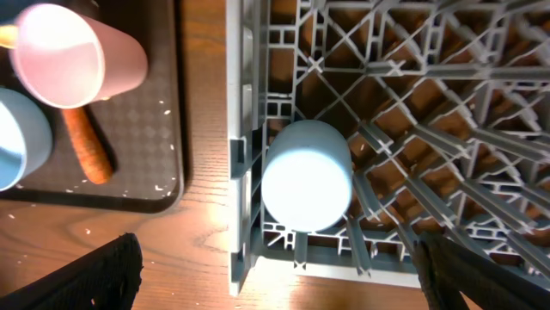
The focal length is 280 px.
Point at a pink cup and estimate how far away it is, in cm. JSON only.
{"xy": [79, 61], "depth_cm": 25.8}
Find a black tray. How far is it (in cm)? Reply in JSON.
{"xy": [138, 132], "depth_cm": 31.5}
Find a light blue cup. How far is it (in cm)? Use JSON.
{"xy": [26, 130], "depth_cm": 29.4}
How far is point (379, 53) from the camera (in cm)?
24.8
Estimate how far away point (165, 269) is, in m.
0.370
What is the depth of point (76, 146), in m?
0.305
